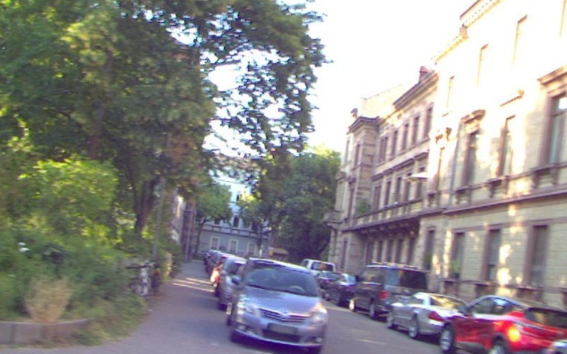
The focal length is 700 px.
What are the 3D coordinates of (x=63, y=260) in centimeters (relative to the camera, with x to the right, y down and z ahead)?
(-365, 133, 1138)

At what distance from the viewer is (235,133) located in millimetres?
25649

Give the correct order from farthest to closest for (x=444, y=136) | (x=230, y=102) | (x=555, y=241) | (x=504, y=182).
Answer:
1. (x=444, y=136)
2. (x=504, y=182)
3. (x=230, y=102)
4. (x=555, y=241)

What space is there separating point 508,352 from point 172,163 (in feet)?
28.4

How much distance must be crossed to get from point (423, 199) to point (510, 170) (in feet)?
33.3

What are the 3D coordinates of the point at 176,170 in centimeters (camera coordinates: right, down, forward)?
(-263, -13, 1715)

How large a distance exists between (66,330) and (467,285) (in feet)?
70.4

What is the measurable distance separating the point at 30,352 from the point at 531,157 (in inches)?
792

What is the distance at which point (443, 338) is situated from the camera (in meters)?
16.9

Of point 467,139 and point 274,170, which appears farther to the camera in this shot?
point 467,139

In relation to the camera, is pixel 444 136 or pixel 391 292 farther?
pixel 444 136

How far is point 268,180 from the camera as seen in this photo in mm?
23461

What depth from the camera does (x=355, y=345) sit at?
1566 centimetres

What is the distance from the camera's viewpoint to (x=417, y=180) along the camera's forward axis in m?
39.4

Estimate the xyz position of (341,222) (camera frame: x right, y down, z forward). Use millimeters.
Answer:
(4519, 3570, 56324)

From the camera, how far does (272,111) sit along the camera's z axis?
22069 millimetres

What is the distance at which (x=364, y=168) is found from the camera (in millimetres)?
52521

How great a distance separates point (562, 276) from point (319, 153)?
45.5m

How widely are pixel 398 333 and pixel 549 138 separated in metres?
8.54

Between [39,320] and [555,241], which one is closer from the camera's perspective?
[39,320]

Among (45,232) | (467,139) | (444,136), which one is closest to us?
(45,232)

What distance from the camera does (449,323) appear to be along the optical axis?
56.0ft

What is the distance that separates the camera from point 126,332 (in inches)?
445
